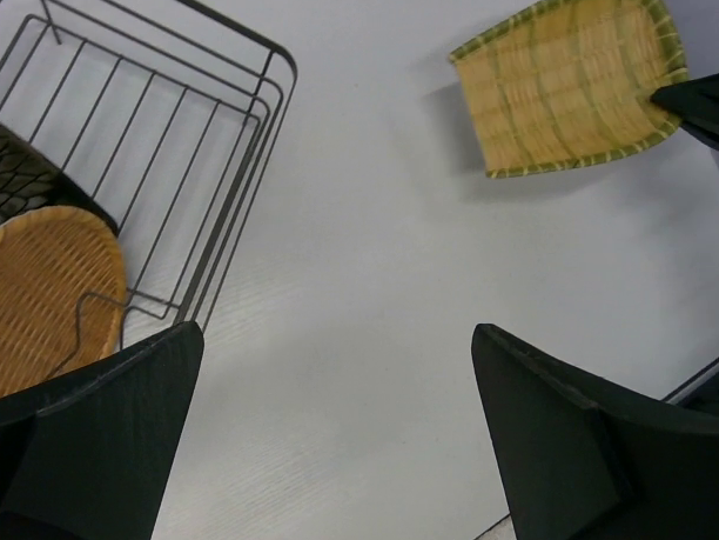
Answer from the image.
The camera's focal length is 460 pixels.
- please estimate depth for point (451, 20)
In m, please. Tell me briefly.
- Relative to the camera, point (451, 20) sits at a depth of 0.552 meters.
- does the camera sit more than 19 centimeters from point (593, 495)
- no
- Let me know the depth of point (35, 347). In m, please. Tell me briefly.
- The camera sees point (35, 347) at a depth of 0.292 meters.
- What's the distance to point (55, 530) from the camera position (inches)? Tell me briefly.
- The estimated depth of point (55, 530) from the camera is 3.0 inches.
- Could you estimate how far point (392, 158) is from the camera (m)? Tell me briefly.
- The z-distance from the camera to point (392, 158) is 0.496 meters.
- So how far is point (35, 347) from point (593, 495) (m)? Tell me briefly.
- Measured point to point, point (35, 347) and point (593, 495) are 0.330 meters apart.
